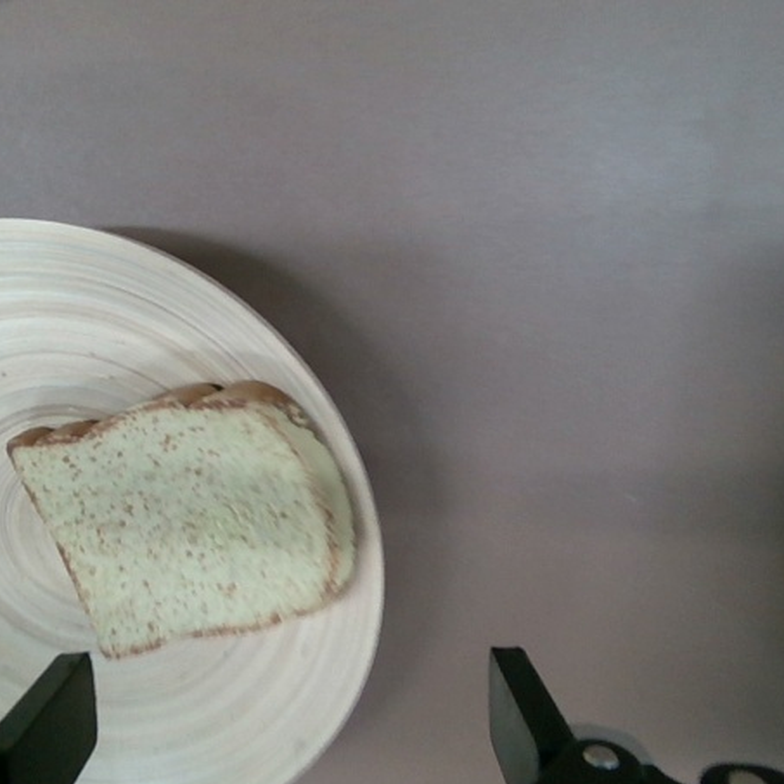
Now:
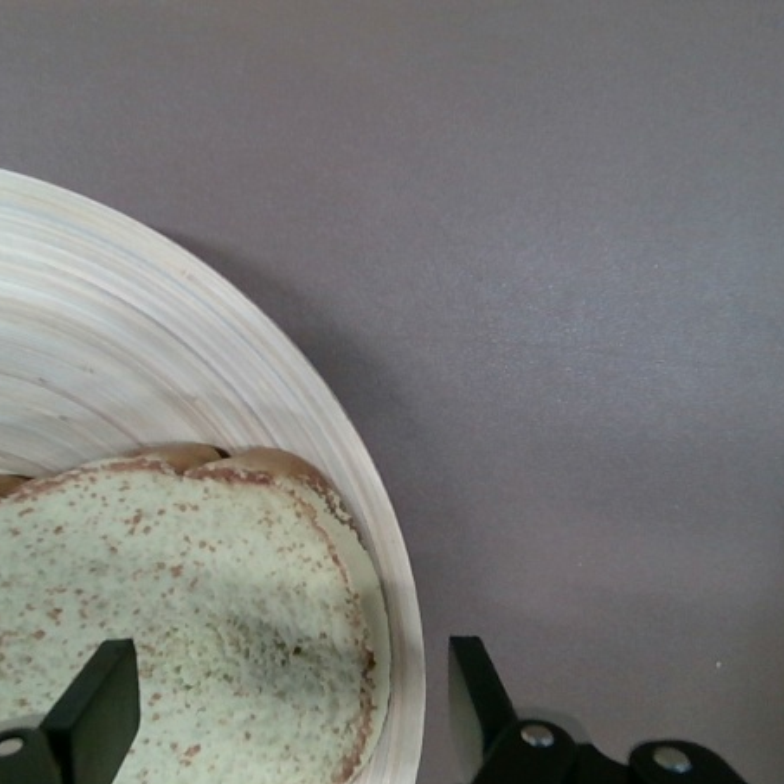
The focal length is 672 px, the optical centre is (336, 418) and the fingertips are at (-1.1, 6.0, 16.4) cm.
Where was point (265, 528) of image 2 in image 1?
[247, 436]
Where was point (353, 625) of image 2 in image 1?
[314, 493]
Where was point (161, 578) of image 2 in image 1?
[190, 478]
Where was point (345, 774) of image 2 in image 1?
[326, 591]
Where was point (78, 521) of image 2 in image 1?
[131, 447]
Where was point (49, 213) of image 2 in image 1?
[70, 243]
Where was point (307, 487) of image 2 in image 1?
[270, 405]
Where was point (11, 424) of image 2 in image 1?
[79, 387]
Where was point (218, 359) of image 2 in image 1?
[202, 324]
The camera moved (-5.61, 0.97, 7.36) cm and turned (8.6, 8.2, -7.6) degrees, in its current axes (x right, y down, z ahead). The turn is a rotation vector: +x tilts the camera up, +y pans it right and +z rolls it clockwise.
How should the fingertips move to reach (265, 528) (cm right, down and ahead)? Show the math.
In image 1: (247, 436)
Lens distortion: small
Without the rotation = (247, 436) rotated by (-8.6, -8.2, 7.6) degrees = (136, 521)
Shift in x = 136 - 265 = -129 px
Pixels from centre = 136 - 336 = -200 px
Depth = (focal length * move right - pixels from centre * move ahead) / shift = (672 * (-5.61) - (-200) * 7.36) / (-129) = (-3769.92 - (-1472)) / (-129) = -2297.92 / (-129) = 17.8 cm
Right of the camera = (x - centre x) * depth / focal length = (265 - 336) * 17.8 / 672 = -1.9 cm
Down from the camera = (y - centre y) * depth / focal length = (528 - 418) * 17.8 / 672 = 2.9 cm
Offset = (right, down, depth) - fingertips = (-1.9, 2.9, 17.8) - (-1.1, 6.0, 16.4) = (-0.8, -3.1, 1.4) cm
Is that point where the fingertips would close? no
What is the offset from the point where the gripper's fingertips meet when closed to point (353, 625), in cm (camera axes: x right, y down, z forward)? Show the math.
In image 1: (314, 493)
Lens distortion: small
Without the rotation = (314, 493) rotated by (-8.6, -8.2, 7.6) degrees = (198, 589)
Shift in x = 198 - 353 = -155 px
Pixels from centre = 198 - 336 = -138 px
Depth = (focal length * move right - pixels from centre * move ahead) / shift = (672 * (-5.61) - (-138) * 7.36) / (-155) = (-3769.92 - (-1015.68)) / (-155) = -2754.24 / (-155) = 17.8 cm
Right of the camera = (x - centre x) * depth / focal length = (353 - 336) * 17.8 / 672 = 0.5 cm
Down from the camera = (y - centre y) * depth / focal length = (625 - 418) * 17.8 / 672 = 5.5 cm
Offset = (right, down, depth) - fingertips = (0.5, 5.5, 17.8) - (-1.1, 6.0, 16.4) = (1.6, -0.5, 1.4) cm
Is that point where the fingertips would close? maybe
